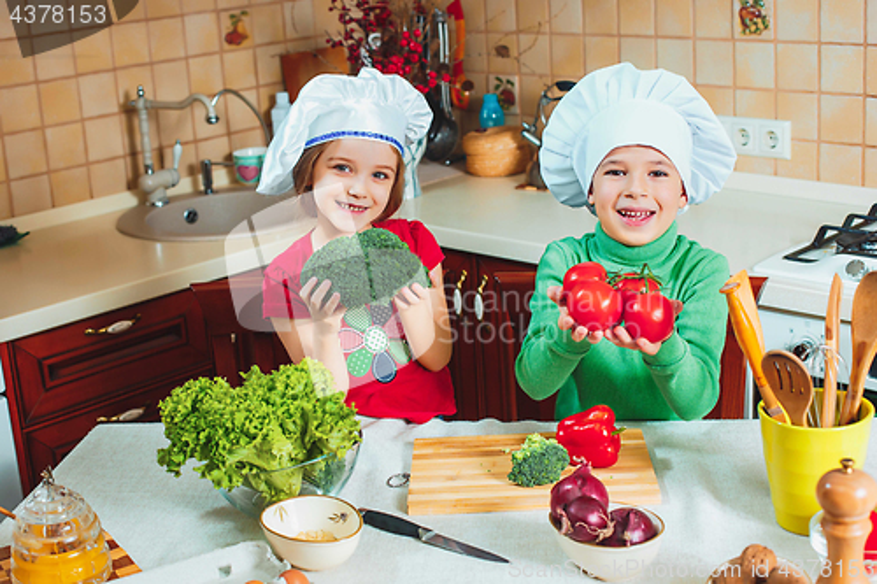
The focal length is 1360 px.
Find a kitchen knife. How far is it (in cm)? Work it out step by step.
Position in the image: (423, 534)
Edge pixels: (360, 512), (507, 562)
Apparent size = √((507 - 360)² + (562 - 512)²) = 155 px
True size ≈ 21.3 cm
Distance from the camera = focal length × true size / apparent size = 1360 × 21.3 / 155 = 186.9 cm
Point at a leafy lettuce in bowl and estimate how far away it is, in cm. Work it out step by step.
Position in the image: (258, 428)
Edge pixels: (165, 437), (355, 418)
Apparent size = √((355 - 165)² + (437 - 418)²) = 191 px
True size ≈ 25.7 cm
Distance from the camera = focal length × true size / apparent size = 1360 × 25.7 / 191 = 183.0 cm
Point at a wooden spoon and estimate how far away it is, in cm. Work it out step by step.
Position in the image: (832, 351)
Edge pixels: (827, 427), (835, 274)
Apparent size = √((835 - 827)² + (427 - 274)²) = 153 px
True size ≈ 20.4 cm
Distance from the camera = focal length × true size / apparent size = 1360 × 20.4 / 153 = 181.3 cm
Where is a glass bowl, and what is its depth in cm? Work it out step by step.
Position in the image: (311, 481)
Edge pixels: (232, 504), (355, 463)
Apparent size = √((355 - 232)² + (504 - 463)²) = 130 px
True size ≈ 17.9 cm
Distance from the camera = focal length × true size / apparent size = 1360 × 17.9 / 130 = 187.3 cm
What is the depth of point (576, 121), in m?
2.29
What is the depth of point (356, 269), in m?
2.21
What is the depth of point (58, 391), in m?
2.90
